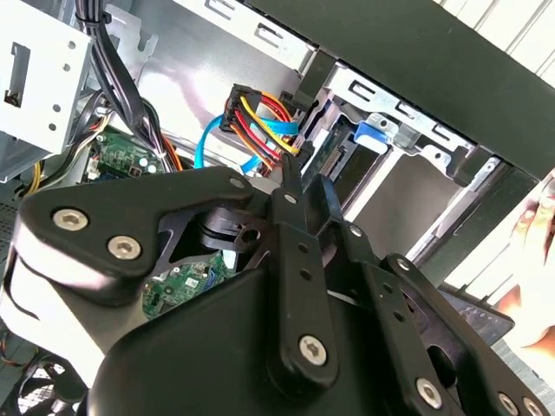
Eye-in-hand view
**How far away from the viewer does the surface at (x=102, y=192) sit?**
8 cm

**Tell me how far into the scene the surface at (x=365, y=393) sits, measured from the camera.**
7 cm

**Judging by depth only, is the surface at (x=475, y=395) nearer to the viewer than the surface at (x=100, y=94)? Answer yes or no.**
Yes

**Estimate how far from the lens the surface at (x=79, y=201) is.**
7 cm

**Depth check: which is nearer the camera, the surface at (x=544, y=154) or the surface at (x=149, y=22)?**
The surface at (x=544, y=154)

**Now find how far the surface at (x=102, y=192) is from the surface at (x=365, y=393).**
7 cm

